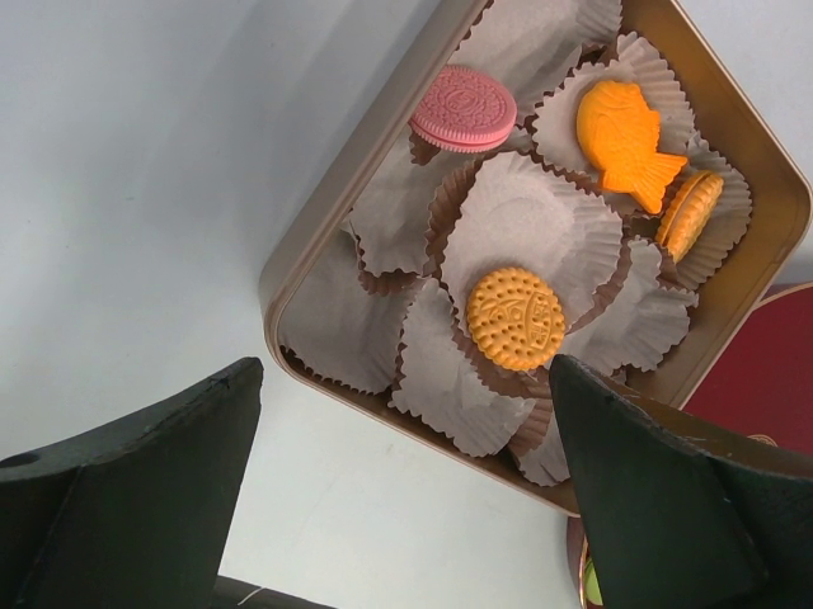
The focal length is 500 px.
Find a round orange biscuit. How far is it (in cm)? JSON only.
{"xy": [515, 317], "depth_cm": 22.6}
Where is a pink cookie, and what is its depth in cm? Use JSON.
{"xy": [466, 111], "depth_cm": 18.8}
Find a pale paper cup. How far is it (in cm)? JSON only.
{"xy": [441, 390], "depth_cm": 22.9}
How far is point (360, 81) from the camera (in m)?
0.201
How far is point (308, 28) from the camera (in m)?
0.189
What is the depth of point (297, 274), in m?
0.157
